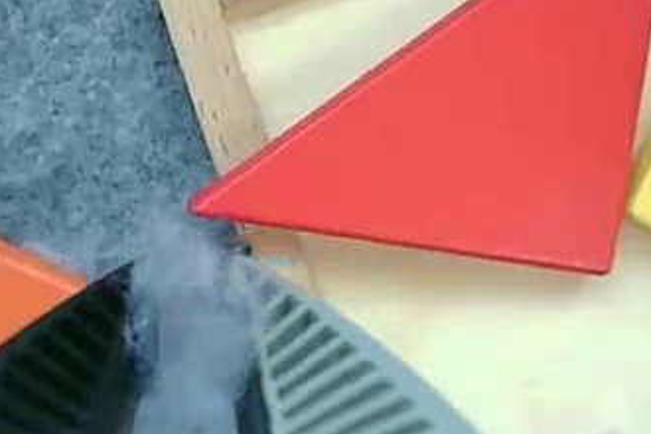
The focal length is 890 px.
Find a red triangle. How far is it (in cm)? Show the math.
Location: (482, 144)
Edge pixels: (429, 30), (603, 271)
Size in pixels = sqrt((603 - 429)^2 + (271 - 30)^2) = 297 px
True size ≈ 4.7 cm
Distance = focal length * true size / size in pixels = 890 * 4.7 / 297 = 14.1 cm
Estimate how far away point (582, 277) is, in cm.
14.9
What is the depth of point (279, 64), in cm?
15.2
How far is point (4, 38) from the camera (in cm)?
16.0
